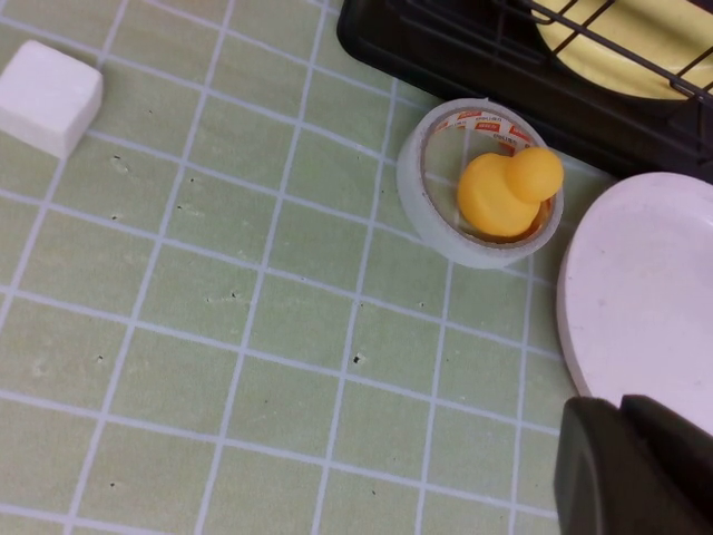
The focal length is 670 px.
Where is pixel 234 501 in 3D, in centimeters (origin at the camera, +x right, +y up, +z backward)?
(-4.5, -8.4, -25.5)

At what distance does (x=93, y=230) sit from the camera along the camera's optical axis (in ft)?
0.888

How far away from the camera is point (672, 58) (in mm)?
362

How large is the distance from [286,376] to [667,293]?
216mm

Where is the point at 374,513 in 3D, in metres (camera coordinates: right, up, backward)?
(0.009, -0.095, -0.271)

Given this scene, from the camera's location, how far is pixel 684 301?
36.5 cm

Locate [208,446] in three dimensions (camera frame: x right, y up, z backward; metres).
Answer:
(-0.055, -0.065, -0.258)

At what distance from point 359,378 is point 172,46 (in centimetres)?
17.5

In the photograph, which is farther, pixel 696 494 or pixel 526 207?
pixel 526 207

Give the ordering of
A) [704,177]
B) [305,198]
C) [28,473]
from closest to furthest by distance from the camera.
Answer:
[28,473], [305,198], [704,177]

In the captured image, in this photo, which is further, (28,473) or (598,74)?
(598,74)

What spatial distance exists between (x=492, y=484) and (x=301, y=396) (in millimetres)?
92

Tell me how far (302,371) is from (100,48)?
0.552 feet

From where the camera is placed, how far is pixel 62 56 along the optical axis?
26.3 cm

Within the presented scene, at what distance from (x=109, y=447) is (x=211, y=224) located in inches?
3.88

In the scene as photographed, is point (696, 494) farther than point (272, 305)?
No

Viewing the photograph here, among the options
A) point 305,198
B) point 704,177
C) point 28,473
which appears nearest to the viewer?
point 28,473

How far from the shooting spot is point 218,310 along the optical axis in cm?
27.7

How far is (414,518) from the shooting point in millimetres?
276

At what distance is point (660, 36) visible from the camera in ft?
1.160

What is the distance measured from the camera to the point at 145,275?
0.891 feet

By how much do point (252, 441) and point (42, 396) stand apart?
78 mm

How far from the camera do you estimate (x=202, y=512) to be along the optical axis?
9.83 inches
